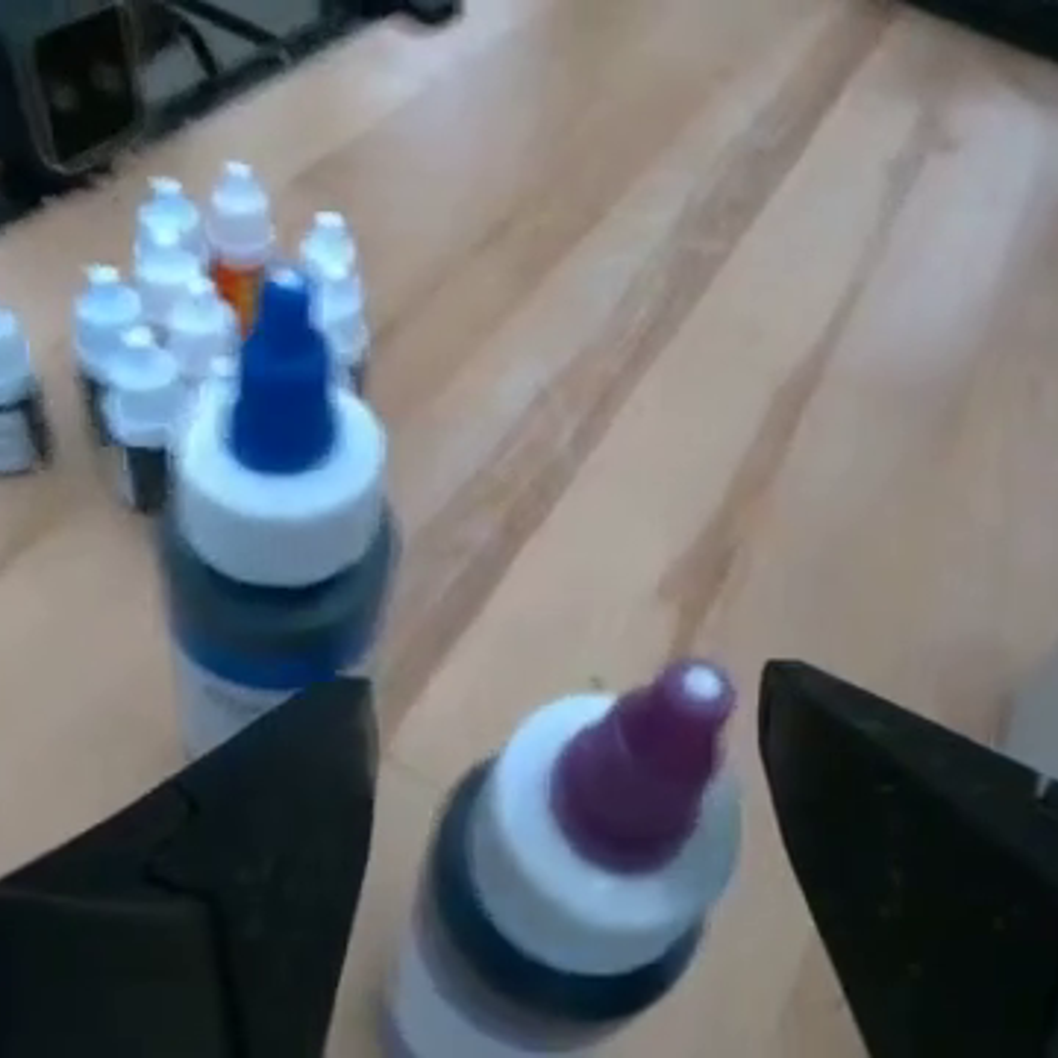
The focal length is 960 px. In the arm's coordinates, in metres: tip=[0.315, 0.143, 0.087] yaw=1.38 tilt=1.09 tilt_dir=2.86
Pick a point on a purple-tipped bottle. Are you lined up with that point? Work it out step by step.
Purple-tipped bottle: at (571, 841)
Where the gripper would land if lowered vertically: (572, 698)
Offset right in the picture: about -0.001 m
Offset up in the picture: about -0.017 m
Picture right, in the arm's axes = (cos(yaw), sin(yaw)) = (cos(1.38), sin(1.38)) = (0.190, 0.982)
Picture up, in the arm's axes = (-sin(yaw), cos(yaw)) = (-0.982, 0.190)
Move = offset right * picture right + offset up * picture up = -0.001 * (0.190, 0.982) + (-0.017) * (-0.982, 0.190) = (0.017, -0.004) m
New position = tip + move = (0.315, 0.143) + (0.017, -0.004) = (0.332, 0.139) m
Length of the move = sqrt(0.017^2 + (-0.004)^2) = 0.017 m
Lined up (within 0.02 m)? 0.017 < 0.02, so yes
